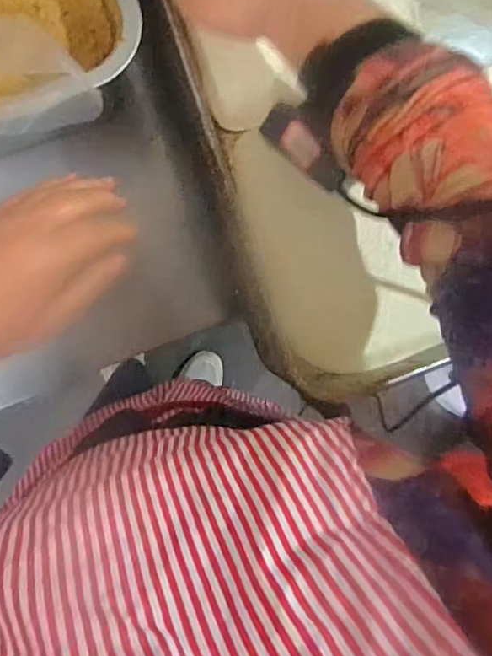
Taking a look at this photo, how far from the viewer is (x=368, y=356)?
0.420 metres

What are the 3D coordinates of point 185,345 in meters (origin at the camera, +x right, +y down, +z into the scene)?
(-0.141, 0.021, 1.291)

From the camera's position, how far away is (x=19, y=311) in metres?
0.297

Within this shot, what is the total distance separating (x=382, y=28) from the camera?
0.298 meters

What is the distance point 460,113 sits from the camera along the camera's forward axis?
257 mm

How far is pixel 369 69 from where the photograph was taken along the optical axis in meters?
0.273

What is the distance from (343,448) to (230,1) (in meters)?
0.265

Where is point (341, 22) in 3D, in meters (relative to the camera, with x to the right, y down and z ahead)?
(0.054, -0.175, 0.283)

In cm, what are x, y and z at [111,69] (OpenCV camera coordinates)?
(-9.4, -18.3, 35.3)

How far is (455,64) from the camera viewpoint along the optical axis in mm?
267

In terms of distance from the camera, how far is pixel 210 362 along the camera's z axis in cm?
130.4

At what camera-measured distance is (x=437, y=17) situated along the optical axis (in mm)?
415

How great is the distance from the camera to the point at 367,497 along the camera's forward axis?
0.781 ft
